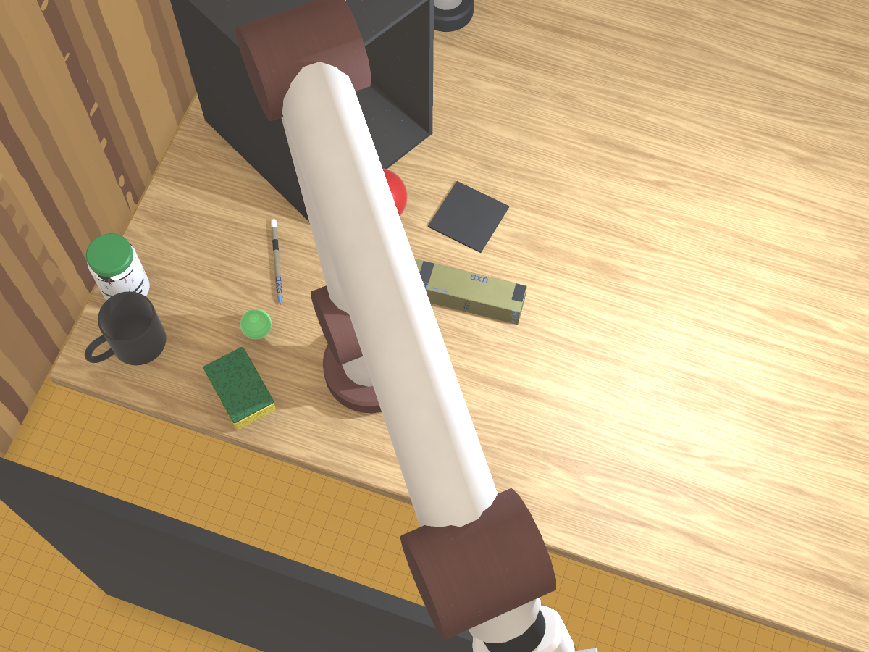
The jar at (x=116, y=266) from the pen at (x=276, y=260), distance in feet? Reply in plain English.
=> I'd say 0.8 feet.
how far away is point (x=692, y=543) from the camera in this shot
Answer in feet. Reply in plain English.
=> It's 5.1 feet away.
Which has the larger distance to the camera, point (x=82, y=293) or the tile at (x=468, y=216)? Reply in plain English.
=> Point (x=82, y=293) sits farther back.
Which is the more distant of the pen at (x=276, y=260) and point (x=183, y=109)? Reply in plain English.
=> Farther: point (x=183, y=109)
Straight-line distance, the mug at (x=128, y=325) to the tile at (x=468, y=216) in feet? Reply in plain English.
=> Close to 1.7 feet.
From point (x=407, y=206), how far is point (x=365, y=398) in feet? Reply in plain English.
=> Around 1.1 feet, point to point.
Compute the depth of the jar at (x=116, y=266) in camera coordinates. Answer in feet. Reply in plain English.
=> Roughly 5.2 feet from the viewpoint.
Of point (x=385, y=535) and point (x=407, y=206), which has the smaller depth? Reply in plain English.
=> That would be point (x=407, y=206).
